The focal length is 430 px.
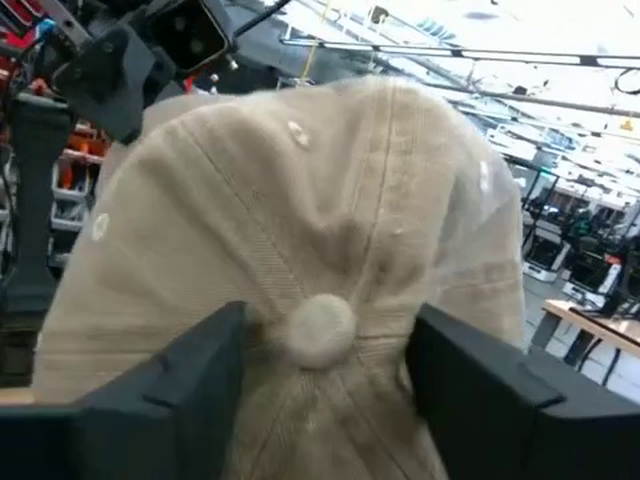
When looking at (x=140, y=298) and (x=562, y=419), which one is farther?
(x=140, y=298)

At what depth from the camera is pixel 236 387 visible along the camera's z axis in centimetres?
9.0

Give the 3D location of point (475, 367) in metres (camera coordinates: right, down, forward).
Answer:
(0.026, 0.021, 0.074)

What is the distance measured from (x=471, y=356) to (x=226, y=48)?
0.290m

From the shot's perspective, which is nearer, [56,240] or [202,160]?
[202,160]

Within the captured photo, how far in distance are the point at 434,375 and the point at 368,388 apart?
15 millimetres

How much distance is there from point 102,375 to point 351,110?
0.093 m

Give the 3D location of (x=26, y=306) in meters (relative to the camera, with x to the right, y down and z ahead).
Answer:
(-0.410, 0.092, 0.560)

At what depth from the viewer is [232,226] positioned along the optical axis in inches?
4.04

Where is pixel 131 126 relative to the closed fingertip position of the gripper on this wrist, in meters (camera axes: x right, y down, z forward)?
(-0.106, -0.083, 0.121)

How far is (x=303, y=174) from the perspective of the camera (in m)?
0.105

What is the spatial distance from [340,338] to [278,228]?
2.9 cm

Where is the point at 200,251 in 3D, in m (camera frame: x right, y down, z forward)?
(-0.029, 0.003, 0.103)

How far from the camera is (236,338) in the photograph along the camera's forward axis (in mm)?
87

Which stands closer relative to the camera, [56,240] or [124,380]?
[124,380]

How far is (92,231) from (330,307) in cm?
6.7

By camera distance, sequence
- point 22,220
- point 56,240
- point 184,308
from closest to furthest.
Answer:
point 184,308
point 22,220
point 56,240

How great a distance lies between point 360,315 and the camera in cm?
9.9

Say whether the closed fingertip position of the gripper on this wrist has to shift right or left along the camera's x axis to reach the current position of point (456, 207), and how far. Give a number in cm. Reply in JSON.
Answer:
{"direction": "right", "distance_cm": 3.3}

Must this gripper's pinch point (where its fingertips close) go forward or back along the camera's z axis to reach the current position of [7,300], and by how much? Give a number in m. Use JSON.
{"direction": "forward", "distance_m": 0.438}

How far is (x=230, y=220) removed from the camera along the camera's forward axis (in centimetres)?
10.3

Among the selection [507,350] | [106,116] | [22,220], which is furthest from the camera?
[22,220]

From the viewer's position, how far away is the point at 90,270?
0.106m

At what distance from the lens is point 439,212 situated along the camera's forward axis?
0.104m

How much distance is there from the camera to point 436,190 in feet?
0.345

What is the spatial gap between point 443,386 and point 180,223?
0.069 m

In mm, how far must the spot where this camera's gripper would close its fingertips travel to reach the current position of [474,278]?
41
